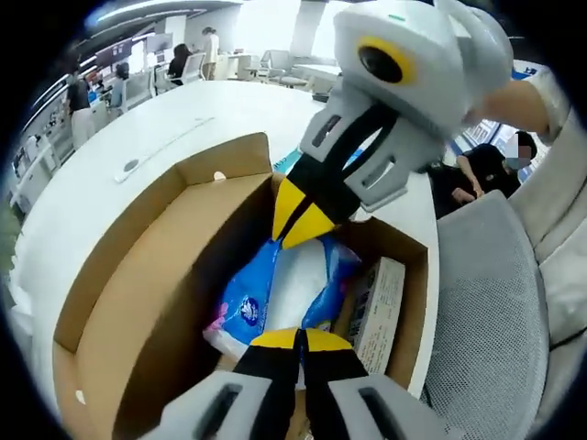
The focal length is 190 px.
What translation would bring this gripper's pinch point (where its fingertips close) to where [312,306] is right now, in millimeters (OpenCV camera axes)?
(9, -3, 7)

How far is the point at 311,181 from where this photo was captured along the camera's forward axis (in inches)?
4.69

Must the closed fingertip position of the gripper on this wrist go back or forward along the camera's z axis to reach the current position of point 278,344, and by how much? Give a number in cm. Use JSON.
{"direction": "back", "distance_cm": 3.9}

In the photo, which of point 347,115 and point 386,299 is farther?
point 386,299

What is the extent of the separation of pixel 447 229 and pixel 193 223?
1.307 ft

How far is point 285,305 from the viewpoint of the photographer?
133 mm

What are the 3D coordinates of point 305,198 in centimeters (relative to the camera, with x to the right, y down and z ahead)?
(0.2, -2.7, 12.4)

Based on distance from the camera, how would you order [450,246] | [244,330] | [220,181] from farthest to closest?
[450,246] → [220,181] → [244,330]

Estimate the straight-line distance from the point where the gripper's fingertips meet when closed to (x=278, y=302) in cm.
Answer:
1.8

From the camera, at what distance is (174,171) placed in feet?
0.668

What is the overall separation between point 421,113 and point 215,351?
0.229 meters

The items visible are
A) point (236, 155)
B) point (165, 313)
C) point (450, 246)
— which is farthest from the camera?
point (450, 246)

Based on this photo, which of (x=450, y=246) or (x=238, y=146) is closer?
(x=238, y=146)

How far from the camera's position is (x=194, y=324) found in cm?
11.5

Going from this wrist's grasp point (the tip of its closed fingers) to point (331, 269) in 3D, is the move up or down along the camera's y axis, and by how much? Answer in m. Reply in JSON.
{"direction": "up", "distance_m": 0.027}

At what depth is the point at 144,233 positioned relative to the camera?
0.176 m

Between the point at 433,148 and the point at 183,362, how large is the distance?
0.224m

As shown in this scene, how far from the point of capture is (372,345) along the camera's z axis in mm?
118

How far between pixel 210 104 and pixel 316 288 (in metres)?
0.627

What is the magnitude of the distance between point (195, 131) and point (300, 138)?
0.241 metres

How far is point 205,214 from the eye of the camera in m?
0.140

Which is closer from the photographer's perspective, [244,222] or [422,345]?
[244,222]

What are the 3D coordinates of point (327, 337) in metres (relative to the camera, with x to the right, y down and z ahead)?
(0.013, 0.052, 0.091)

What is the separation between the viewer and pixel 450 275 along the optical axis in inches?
9.89

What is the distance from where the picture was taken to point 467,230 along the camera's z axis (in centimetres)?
25.5

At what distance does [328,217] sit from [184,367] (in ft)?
0.528

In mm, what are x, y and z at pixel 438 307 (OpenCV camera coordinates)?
(218, 110, 240)
